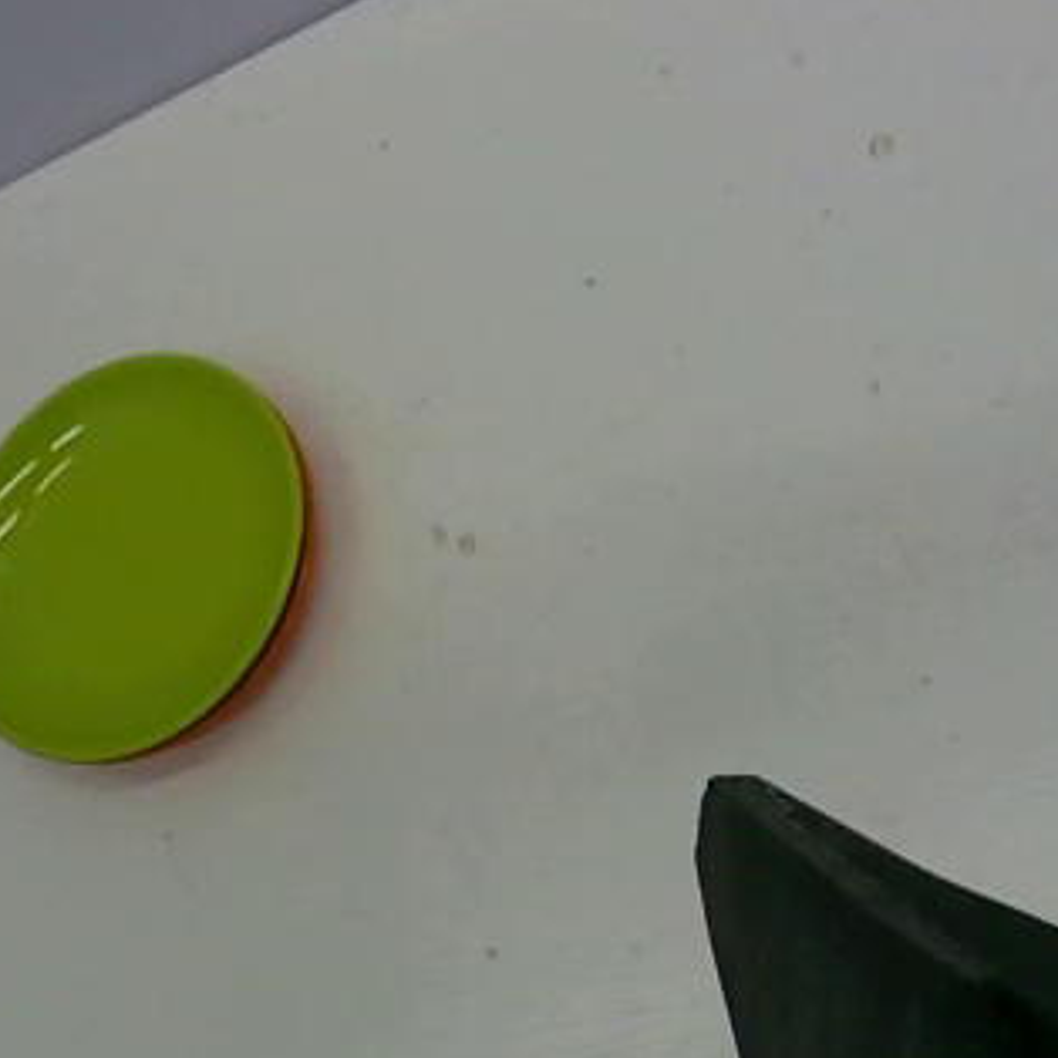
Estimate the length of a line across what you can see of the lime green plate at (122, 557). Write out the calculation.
True size ≈ 15.1 cm
Opposite edges: (5, 740), (246, 378)
Apparent size = √((246 − 5)² + (740 − 378)²) = 435 px
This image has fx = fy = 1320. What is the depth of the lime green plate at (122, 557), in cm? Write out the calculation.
Depth = focal length × true size / apparent size = 1320 × 15.1 / 435 = 45.8 cm
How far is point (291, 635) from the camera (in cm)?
45.2
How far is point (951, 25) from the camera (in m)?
0.405
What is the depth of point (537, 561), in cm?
42.0
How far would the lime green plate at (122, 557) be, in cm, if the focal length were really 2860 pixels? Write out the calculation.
Depth = focal length × true size / apparent size = 2860 × 15.1 / 435 = 99.3 cm
